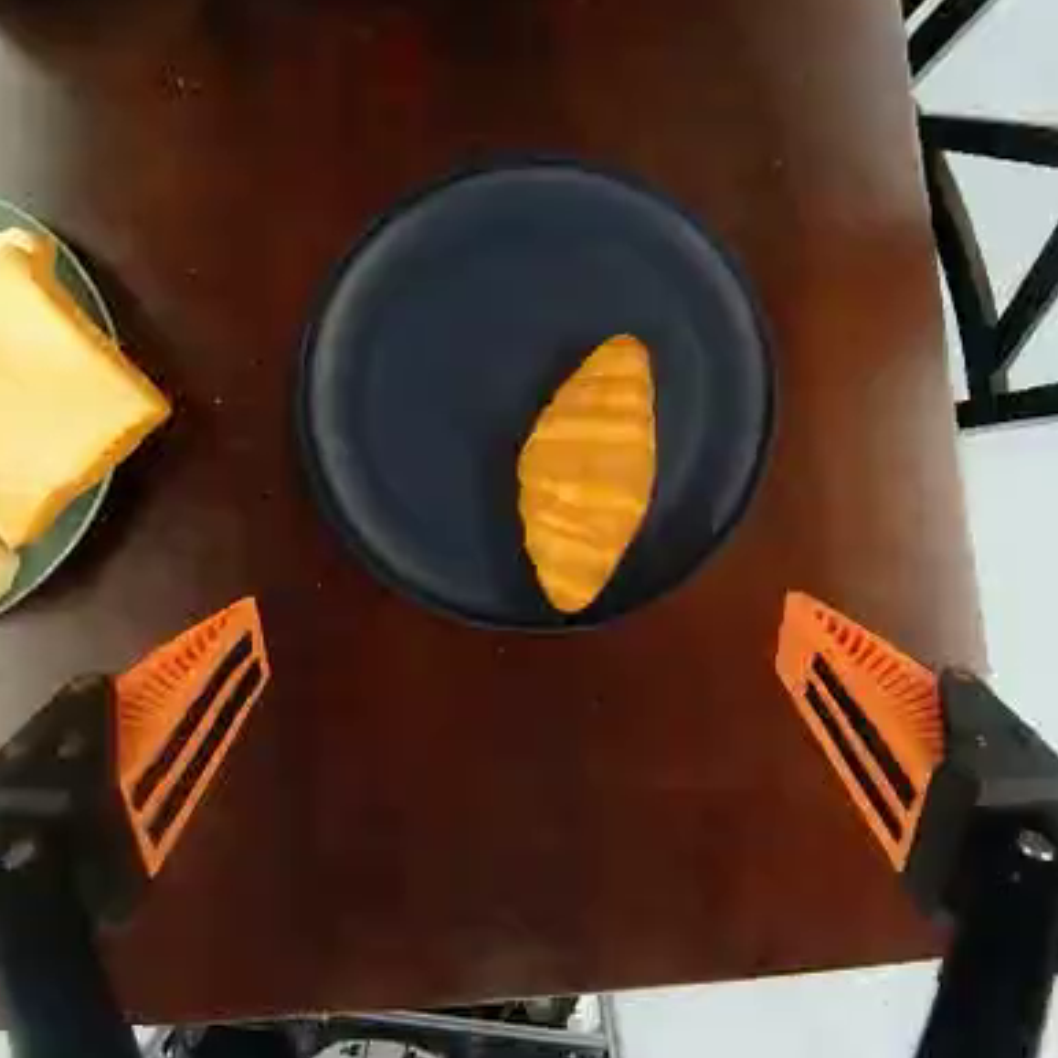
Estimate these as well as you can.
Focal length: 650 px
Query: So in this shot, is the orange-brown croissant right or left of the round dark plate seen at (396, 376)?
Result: right
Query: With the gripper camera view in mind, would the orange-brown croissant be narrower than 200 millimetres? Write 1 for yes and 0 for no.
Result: 1
